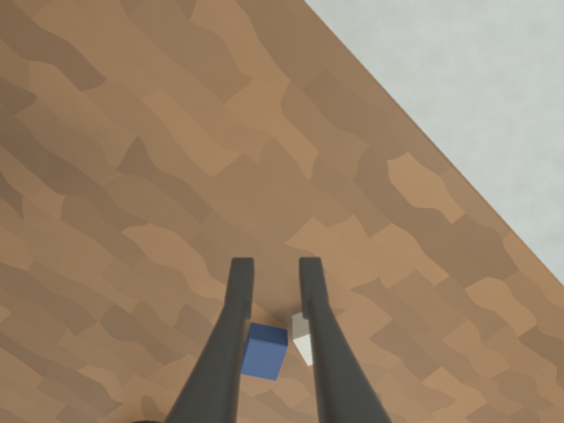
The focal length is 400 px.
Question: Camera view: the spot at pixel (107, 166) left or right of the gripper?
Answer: Left, judging by the image.

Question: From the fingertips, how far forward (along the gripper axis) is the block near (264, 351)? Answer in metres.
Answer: That'd be 0.099 m.

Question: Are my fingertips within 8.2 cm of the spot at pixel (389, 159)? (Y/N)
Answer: N

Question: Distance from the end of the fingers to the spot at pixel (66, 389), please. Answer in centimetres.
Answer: About 31.4 cm from the spot at pixel (66, 389).

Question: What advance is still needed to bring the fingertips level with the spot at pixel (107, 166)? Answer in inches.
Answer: Approximately 5.0 in.

